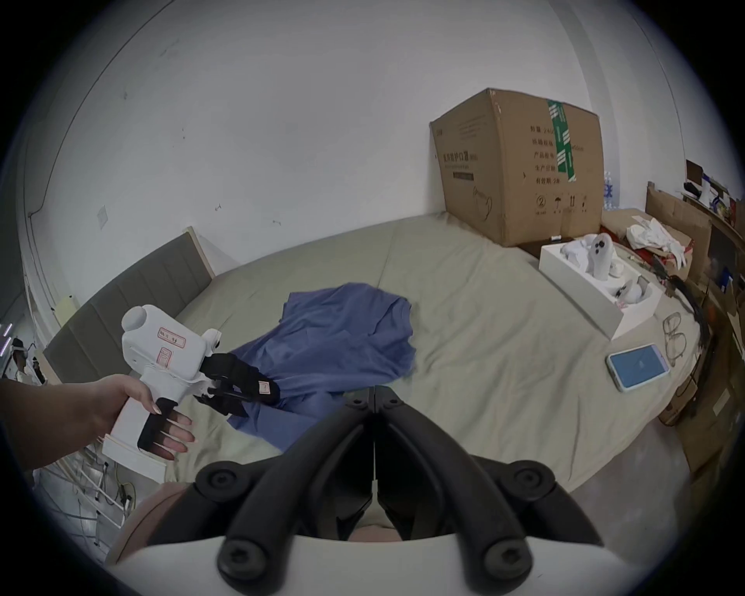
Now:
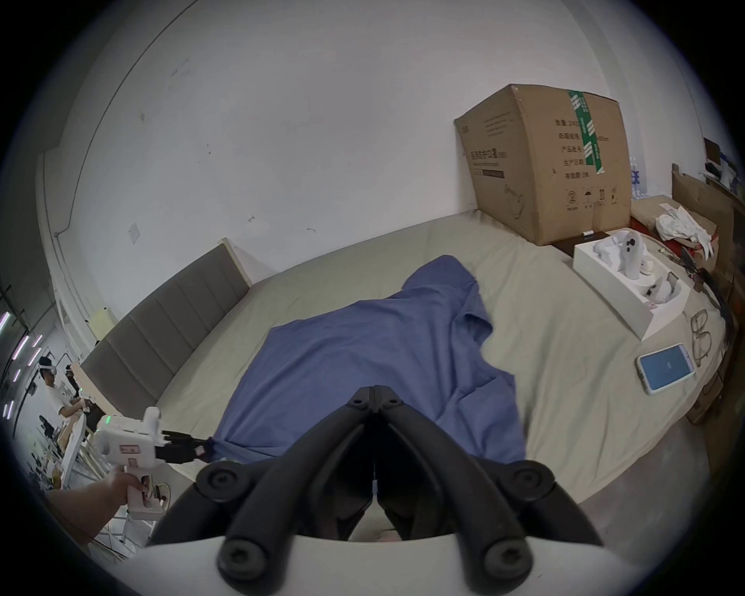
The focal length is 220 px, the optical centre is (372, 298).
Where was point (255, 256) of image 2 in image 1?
[219, 247]
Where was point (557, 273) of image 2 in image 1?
[522, 273]
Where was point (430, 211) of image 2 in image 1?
[398, 211]
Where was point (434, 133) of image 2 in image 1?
[408, 134]
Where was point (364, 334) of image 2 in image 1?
[320, 326]
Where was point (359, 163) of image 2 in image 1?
[330, 158]
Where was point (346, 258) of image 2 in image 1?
[309, 253]
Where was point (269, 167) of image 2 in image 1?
[241, 155]
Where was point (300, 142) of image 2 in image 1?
[274, 132]
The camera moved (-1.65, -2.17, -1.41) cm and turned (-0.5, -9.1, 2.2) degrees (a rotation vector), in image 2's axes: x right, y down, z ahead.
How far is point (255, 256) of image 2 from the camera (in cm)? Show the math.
Same point in image 1: (219, 247)
Lens distortion: too large to triangulate
Depth by eye ≈ 131.2 cm
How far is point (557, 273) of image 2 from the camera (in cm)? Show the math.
Same point in image 1: (522, 273)
Lens distortion: too large to triangulate
Depth by eye ≈ 42.6 cm
